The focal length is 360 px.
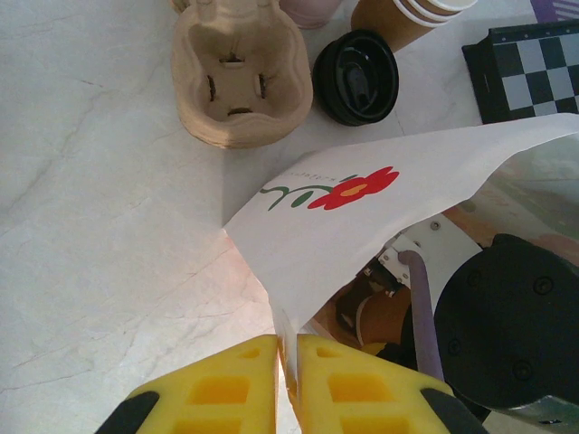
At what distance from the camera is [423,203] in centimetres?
9.2

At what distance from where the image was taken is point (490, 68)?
426 mm

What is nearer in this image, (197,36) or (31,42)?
(197,36)

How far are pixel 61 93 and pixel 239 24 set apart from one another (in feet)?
0.54

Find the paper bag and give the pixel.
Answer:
(362, 225)

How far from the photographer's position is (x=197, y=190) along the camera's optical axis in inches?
13.14

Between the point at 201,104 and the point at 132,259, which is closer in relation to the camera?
the point at 201,104

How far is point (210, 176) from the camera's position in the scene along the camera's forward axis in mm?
338

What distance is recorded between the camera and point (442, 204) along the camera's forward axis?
0.09 m

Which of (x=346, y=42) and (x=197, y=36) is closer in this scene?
(x=197, y=36)

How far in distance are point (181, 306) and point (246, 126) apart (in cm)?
17.2

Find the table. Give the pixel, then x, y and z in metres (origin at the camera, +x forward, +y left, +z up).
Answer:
(109, 225), at (0.307, 0.152, -0.007)

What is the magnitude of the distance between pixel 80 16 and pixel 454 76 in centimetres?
41.9

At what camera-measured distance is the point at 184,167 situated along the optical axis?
33.1cm

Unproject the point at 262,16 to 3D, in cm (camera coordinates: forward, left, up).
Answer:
(28.2, 1.7, 16.1)

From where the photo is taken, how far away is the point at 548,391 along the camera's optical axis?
0.10m

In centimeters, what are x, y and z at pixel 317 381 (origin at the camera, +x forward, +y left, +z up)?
(6.6, -0.6, -3.0)

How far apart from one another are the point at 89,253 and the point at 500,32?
510 mm

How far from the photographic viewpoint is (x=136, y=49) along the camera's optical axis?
324 mm
